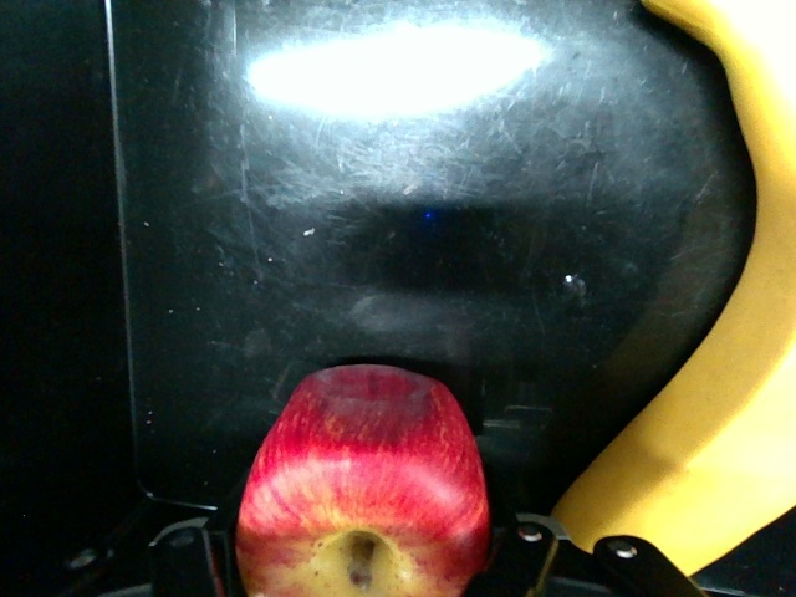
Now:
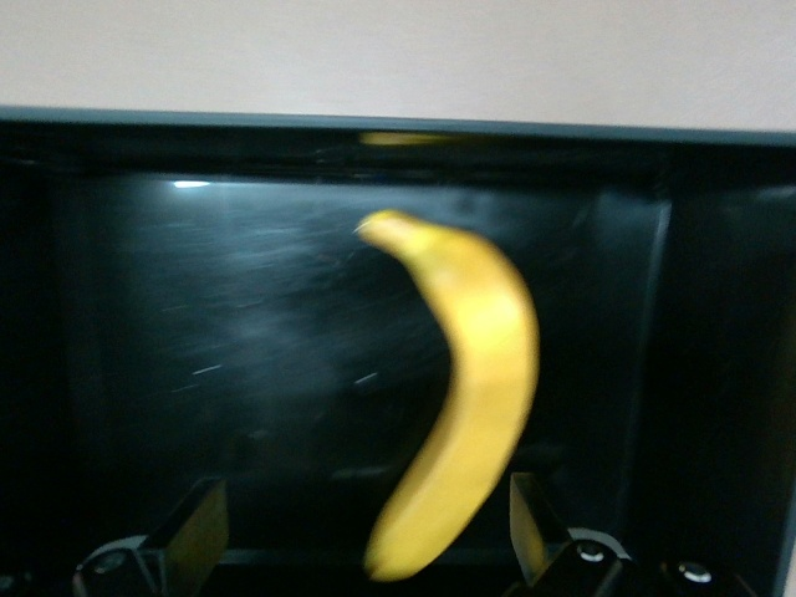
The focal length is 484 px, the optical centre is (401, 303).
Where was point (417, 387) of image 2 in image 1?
[657, 307]
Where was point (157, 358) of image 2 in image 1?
[239, 208]
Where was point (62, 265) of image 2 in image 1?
[102, 25]
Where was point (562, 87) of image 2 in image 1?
out of view
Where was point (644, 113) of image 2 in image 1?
out of view
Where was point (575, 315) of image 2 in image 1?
out of view
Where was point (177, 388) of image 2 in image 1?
[265, 261]
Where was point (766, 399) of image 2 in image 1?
out of view
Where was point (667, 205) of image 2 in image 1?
out of view
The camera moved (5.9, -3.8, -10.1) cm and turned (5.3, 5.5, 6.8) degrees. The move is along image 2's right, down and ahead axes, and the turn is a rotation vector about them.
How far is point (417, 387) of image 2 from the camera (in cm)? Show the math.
Same point in image 1: (657, 307)
Lens distortion: small
With the camera's turn undone = (657, 307) rotated by (-5.3, -5.5, -6.8) degrees = (602, 324)
Parallax in x = 602 - 417 = 185 px
Pixels from centre = 602 - 401 = 201 px
Depth = (focal length * move right - pixels from centre * move ahead) / parallax = (484 * 5.9 - 201 * (-10.1)) / 185 = (2855.6 - (-2030.1)) / 185 = 4885.7 / 185 = 26.4 cm
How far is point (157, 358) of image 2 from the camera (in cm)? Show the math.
Same point in image 1: (239, 208)
Lens distortion: small
With the camera's turn undone = (239, 208) rotated by (-5.3, -5.5, -6.8) degrees = (180, 274)
Parallax in y = 274 - 358 = -84 px
Pixels from centre = 274 - 303 = -29 px
Depth = (focal length * move down - pixels from centre * move ahead) / parallax = (484 * (-3.8) - (-29) * (-10.1)) / (-84) = (-1839.2 - 292.9) / (-84) = -2132.1 / (-84) = 25.4 cm
